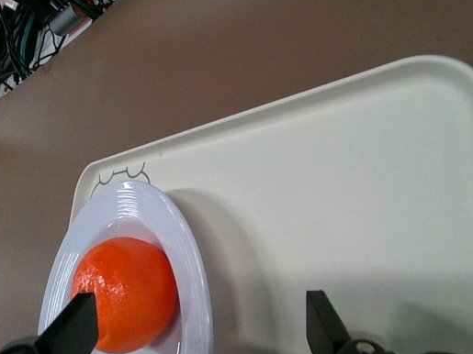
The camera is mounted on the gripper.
In tool terms, how much left/right and up/down until the tool tip points at the plate located at (x=133, y=209)?
Approximately 5.8 cm to the left and 1.6 cm up.
Camera view: the tray located at (x=359, y=188) left or right of the gripper?
Should be right.
Which way is the orange located at (x=127, y=271) from the fingertips, left or right, and how far?
Around 5.1 cm to the left.
How much more must the gripper move forward for its fingers to be level with the tray located at (x=359, y=188)?
2.4 cm more.
how much further does the gripper need to advance to be level with the plate located at (x=133, y=209)
Around 10.6 cm forward.
